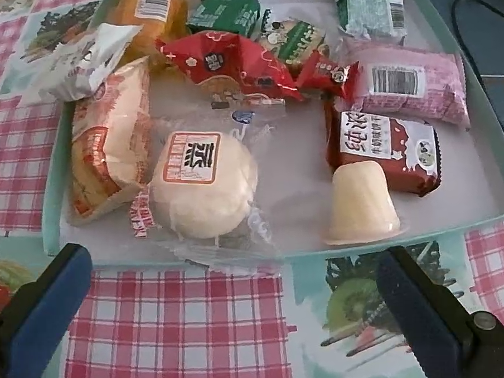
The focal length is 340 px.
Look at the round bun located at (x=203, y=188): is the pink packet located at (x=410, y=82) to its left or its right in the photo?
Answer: right
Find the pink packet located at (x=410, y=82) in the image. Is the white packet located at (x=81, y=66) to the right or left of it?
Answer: left
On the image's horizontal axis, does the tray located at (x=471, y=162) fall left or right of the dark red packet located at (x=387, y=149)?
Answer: right
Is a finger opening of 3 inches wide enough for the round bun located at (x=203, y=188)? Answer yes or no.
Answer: yes
